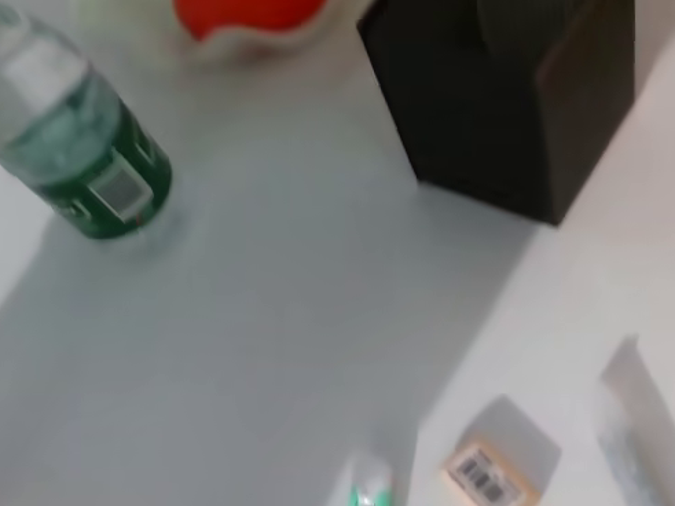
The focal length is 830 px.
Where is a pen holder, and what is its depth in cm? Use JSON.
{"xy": [518, 77], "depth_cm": 28.0}
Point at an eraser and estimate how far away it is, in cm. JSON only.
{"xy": [491, 479], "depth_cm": 31.1}
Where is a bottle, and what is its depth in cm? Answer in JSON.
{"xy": [52, 118], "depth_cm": 35.0}
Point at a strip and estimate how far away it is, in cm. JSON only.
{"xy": [649, 435], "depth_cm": 30.9}
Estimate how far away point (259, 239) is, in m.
0.417
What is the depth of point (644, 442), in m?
0.309
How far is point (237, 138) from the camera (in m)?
0.455
